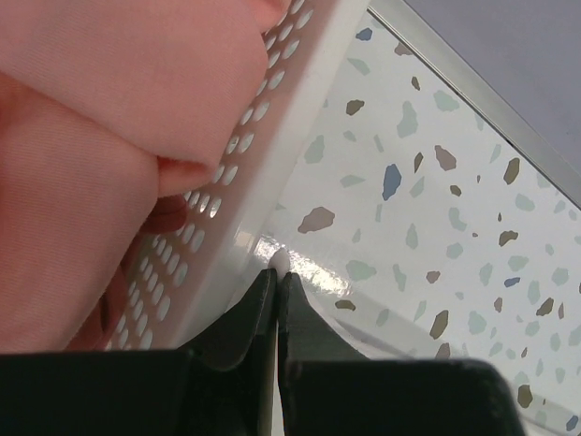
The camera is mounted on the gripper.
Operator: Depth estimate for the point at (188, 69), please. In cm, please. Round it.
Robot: In this image, the depth of the point at (188, 69) is roughly 9 centimeters.
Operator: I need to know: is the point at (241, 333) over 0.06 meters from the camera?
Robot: Yes.
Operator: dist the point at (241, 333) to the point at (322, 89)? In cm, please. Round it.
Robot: The point at (322, 89) lies at a distance from the point at (241, 333) of about 7 centimeters.
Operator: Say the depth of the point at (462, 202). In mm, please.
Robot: The camera is separated from the point at (462, 202) by 238 millimeters.
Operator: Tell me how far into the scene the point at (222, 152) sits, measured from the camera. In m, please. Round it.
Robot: The camera sees the point at (222, 152) at a depth of 0.10 meters.
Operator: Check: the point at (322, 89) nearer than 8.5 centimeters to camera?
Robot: No.
